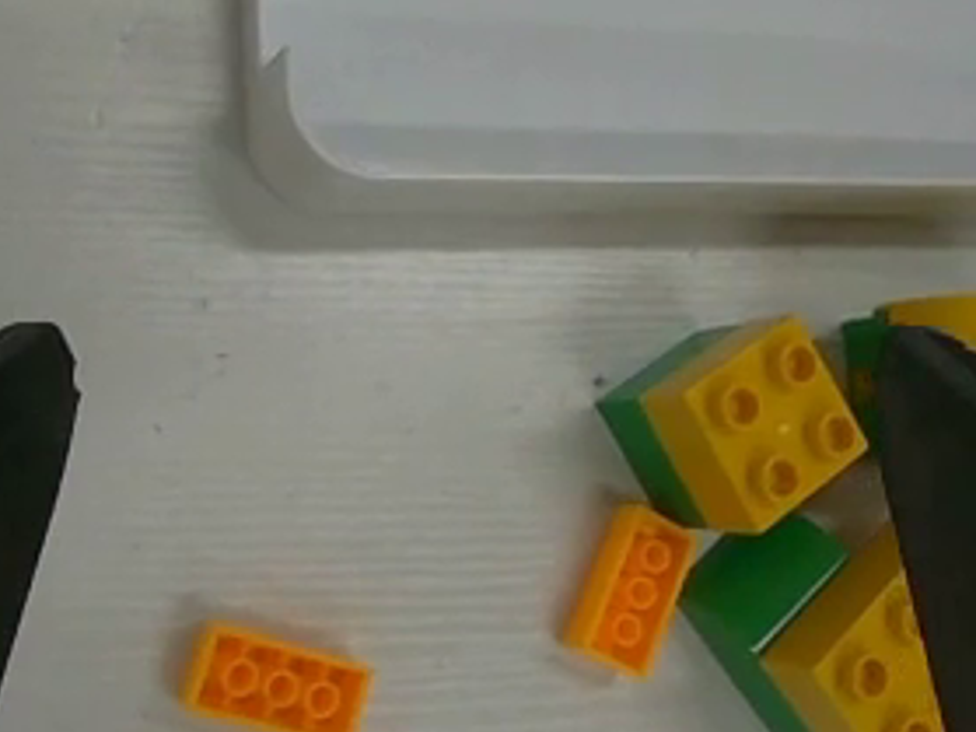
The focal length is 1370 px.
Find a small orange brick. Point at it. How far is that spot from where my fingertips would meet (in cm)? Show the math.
Where the fingertips would meet: at (488, 354), depth ≈ 14.9 cm
Small orange brick: at (631, 583), depth ≈ 27.8 cm
Forward = object depth - fingertip depth = 27.8 - 14.9 = 12.9 cm
Right of the fingertips ≈ 2.4 cm
Down from the fingertips ≈ 6.0 cm
Straight-line distance = √(forward² + right² + down²) = √(12.9² + 2.4² + 6.0²) = 14.4 cm
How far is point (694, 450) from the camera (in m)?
0.266
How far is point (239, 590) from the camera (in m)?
0.257
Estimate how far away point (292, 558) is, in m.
0.262
